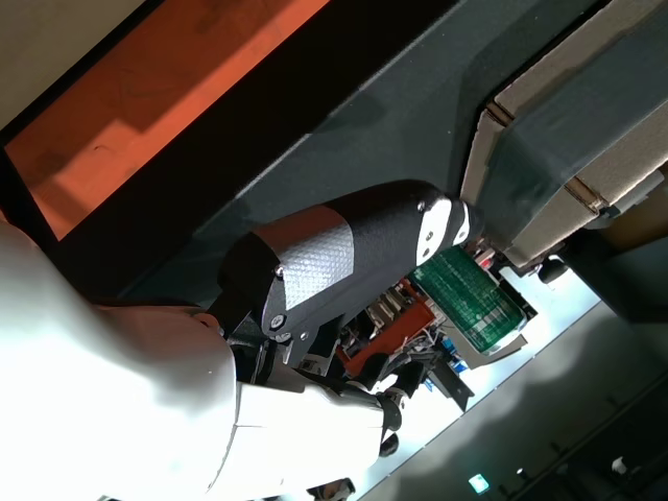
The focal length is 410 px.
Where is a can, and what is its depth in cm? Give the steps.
Position in the image: (476, 303)
Edges: (448, 317), (490, 277)
Apparent size = sqrt((490 - 448)^2 + (317 - 277)^2) = 58 px
Actual size ≈ 5.1 cm
Distance = focal length * actual size / apparent size = 410 * 5.1 / 58 = 36.1 cm
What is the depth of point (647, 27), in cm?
23.4
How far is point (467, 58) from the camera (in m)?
0.198
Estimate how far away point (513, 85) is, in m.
0.252
